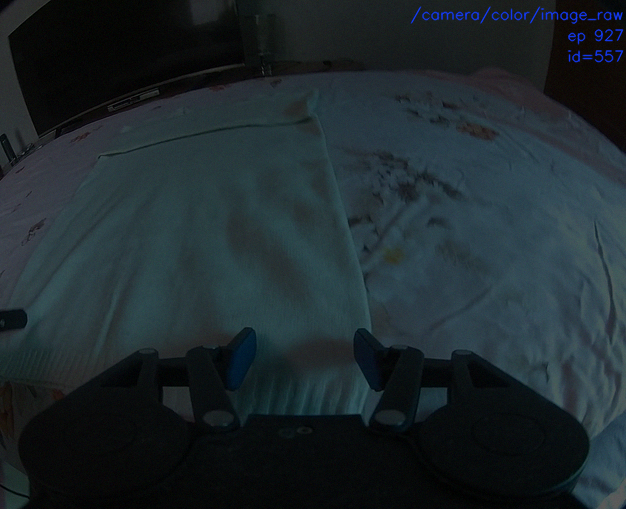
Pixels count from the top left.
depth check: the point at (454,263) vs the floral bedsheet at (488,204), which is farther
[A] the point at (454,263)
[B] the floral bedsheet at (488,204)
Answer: [B]
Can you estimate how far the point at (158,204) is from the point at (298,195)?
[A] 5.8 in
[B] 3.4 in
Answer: [A]
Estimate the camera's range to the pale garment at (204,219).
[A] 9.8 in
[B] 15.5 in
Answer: [A]
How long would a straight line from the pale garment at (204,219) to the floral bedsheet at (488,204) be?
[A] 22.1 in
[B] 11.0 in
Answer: [B]
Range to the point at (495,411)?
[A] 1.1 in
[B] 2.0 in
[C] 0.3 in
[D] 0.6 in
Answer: [B]
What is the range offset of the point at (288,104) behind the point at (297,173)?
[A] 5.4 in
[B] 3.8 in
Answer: [A]
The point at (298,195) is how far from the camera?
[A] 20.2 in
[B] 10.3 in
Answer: [B]
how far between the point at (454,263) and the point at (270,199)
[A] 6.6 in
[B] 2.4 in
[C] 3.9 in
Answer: [A]
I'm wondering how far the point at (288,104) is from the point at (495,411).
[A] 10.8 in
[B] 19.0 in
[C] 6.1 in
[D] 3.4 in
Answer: [B]
